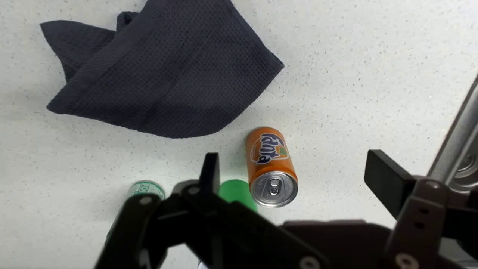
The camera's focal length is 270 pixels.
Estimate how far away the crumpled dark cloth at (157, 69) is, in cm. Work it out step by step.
Real span ≈ 25.2 cm
Opposite edges: (63, 69), (282, 69)
Apparent span = 282 - 63 = 219 px
Distance from the camera = focal length * real span / apparent span = 270 * 25.2 / 219 = 31.1 cm
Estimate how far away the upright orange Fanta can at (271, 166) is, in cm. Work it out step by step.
Real span ≈ 5.2 cm
Opposite edges: (247, 169), (292, 165)
Apparent span = sqrt((292 - 247)^2 + (169 - 165)^2) = 45 px
Distance from the camera = focal length * real span / apparent span = 270 * 5.2 / 45 = 31.2 cm
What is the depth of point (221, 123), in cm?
34.7
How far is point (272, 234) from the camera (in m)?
0.08
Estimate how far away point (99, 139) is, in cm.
39.3
